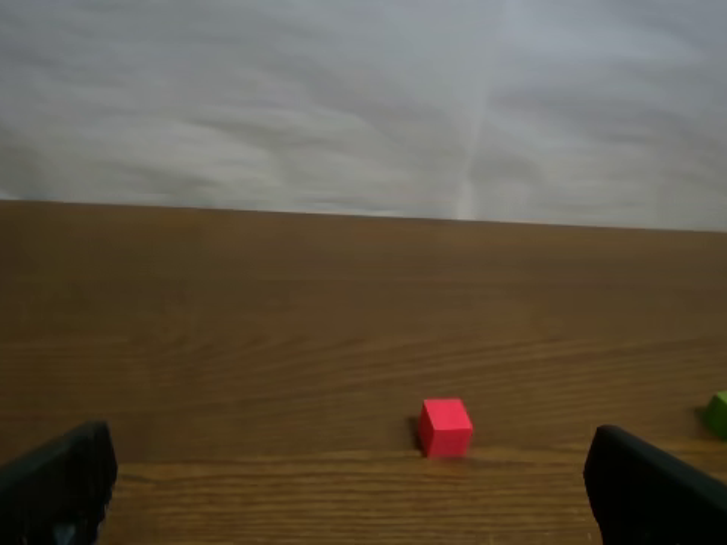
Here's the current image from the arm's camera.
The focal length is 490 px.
The along-axis distance from the fingertips to the red cube seen at (443, 423) works out to 17 cm.
In the photo, the red cube seen at (443, 423) is found to the right of the gripper.
